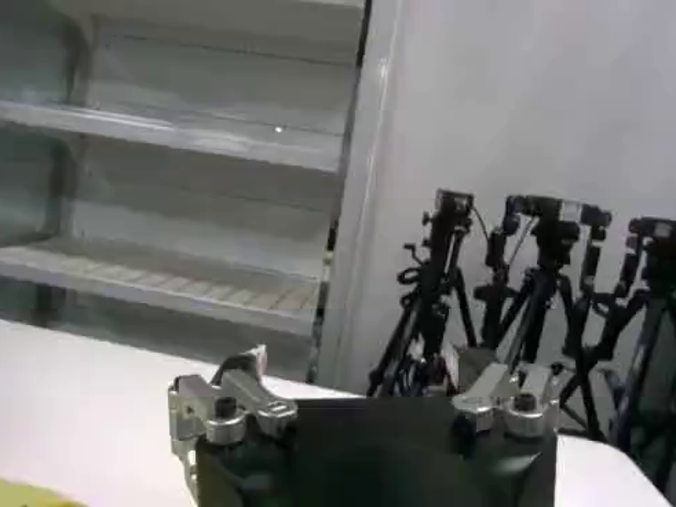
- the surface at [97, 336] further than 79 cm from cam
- yes
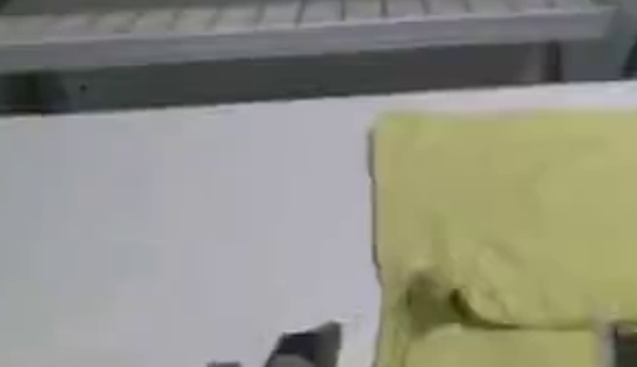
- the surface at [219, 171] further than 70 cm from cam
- no
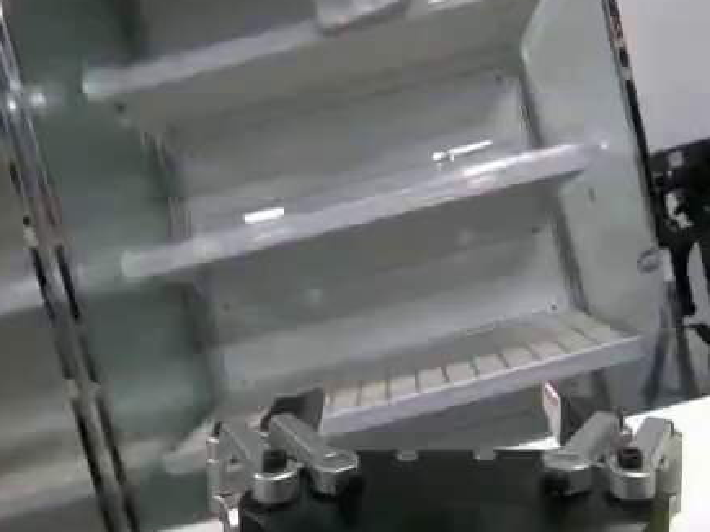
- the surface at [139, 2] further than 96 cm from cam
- yes
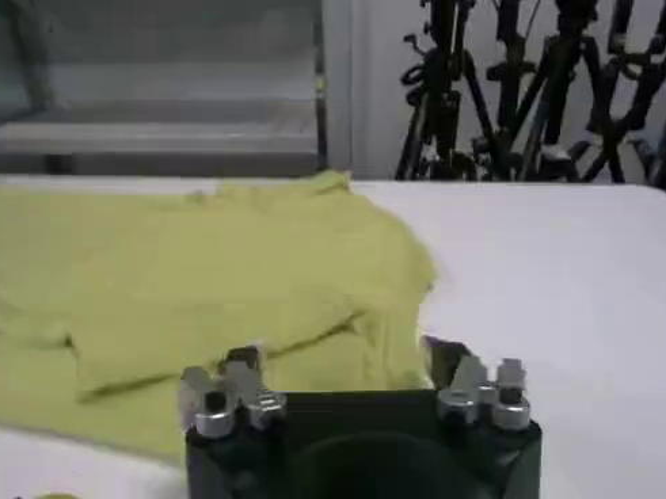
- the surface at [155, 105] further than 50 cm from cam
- yes
